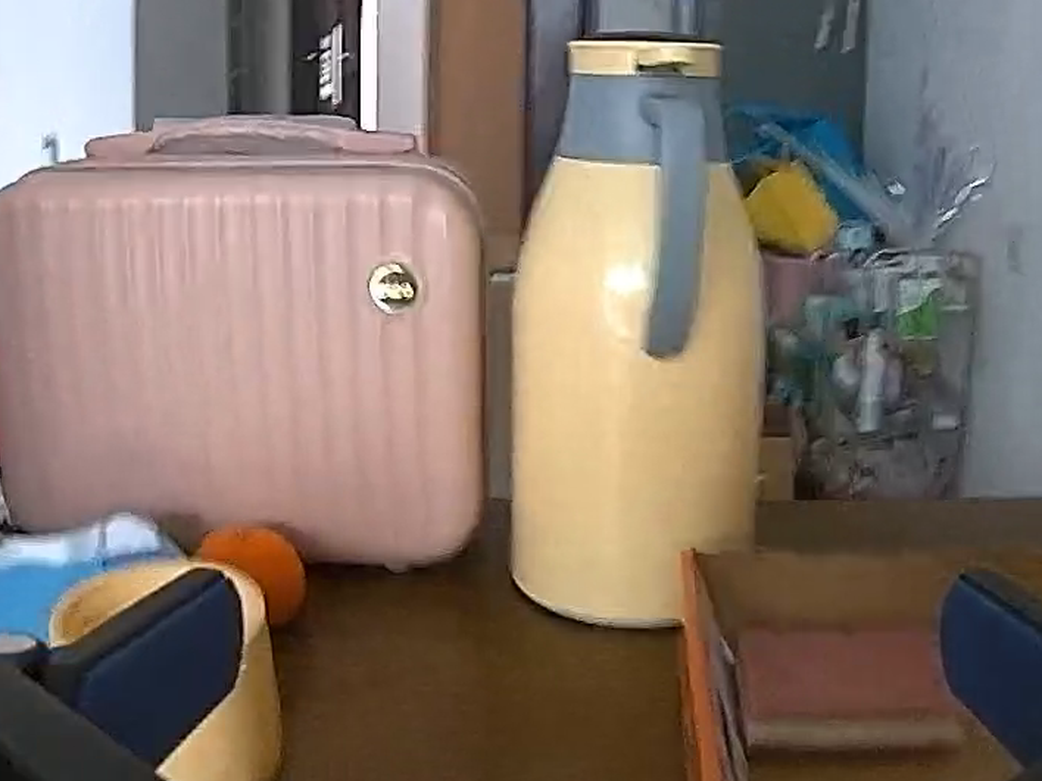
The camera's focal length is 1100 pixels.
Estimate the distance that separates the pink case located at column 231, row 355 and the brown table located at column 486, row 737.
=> 0.250 m.
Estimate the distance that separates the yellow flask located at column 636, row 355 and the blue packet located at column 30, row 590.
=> 0.316 m.
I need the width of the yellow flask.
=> 0.133 m.
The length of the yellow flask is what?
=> 0.308 m.
